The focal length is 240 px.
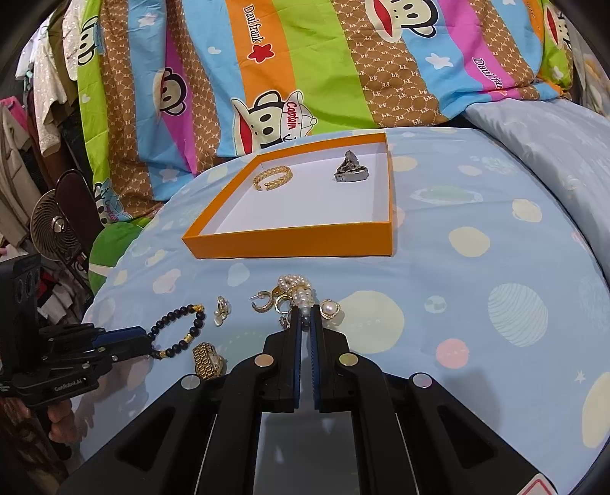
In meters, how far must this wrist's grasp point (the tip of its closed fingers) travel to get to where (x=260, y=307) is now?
0.058

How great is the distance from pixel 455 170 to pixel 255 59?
543 mm

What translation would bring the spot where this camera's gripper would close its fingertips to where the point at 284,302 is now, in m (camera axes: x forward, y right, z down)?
(0.041, -0.017, -0.003)

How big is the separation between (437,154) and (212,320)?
1.066ft

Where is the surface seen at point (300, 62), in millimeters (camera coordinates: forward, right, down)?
(428, -15, -469)

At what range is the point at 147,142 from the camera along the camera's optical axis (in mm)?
512

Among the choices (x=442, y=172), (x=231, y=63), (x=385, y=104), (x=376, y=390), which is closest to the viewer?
(x=376, y=390)

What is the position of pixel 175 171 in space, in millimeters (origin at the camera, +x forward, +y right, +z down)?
(628, -414, -269)

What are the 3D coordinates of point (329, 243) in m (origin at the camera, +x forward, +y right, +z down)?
(0.176, 0.017, -0.009)

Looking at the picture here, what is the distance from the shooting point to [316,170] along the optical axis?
313mm

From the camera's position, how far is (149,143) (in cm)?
52.1

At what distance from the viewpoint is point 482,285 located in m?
0.125

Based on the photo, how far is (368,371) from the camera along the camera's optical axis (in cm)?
7.2

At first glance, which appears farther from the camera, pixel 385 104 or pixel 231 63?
pixel 231 63

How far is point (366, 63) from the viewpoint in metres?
0.387

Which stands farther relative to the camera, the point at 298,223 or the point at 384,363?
the point at 298,223

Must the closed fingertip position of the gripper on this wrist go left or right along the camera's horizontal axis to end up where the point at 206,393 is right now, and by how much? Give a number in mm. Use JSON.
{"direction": "left", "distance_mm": 34}

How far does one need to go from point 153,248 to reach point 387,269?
13.41 inches

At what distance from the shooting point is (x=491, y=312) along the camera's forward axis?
110 mm

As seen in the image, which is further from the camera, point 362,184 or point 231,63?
point 231,63

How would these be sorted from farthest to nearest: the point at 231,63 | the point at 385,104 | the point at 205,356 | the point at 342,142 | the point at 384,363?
the point at 231,63 → the point at 385,104 → the point at 342,142 → the point at 205,356 → the point at 384,363

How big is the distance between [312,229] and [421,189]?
0.437 feet

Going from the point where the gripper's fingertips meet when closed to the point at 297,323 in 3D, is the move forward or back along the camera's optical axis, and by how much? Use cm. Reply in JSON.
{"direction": "back", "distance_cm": 2.4}

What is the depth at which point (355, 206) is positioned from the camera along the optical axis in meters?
0.228

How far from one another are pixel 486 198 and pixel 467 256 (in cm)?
8.7

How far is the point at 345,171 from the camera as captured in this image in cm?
26.6

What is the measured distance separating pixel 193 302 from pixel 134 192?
23.18 inches
